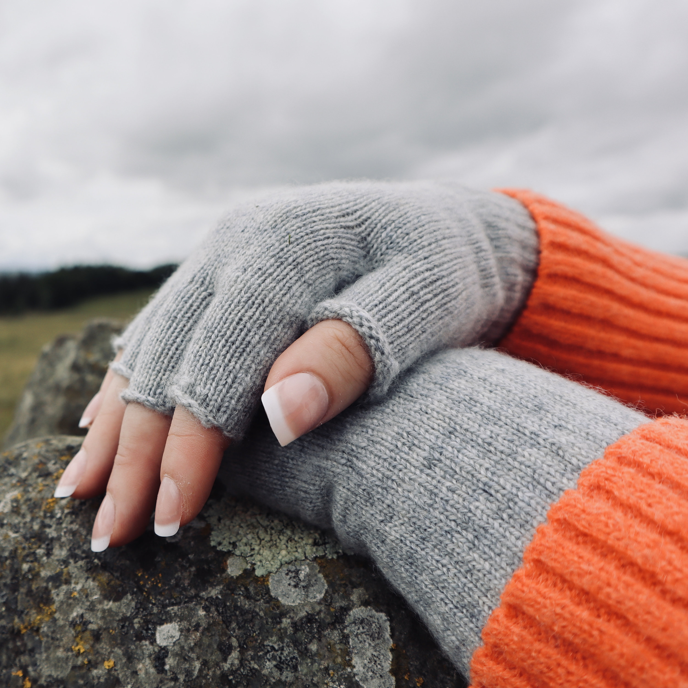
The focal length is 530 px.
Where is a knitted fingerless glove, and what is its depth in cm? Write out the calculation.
Position in the image: (325, 275)
Endpoints: (115, 364), (532, 227)
Size in pixels = √((532 − 115)² + (364 − 227)²) = 439 px
True size ≈ 11.5 cm
Depth = focal length × true size / size in pixels = 530 × 11.5 / 439 = 13.9 cm
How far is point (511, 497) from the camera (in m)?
0.112
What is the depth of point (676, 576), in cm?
9.6
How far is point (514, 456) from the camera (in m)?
0.115
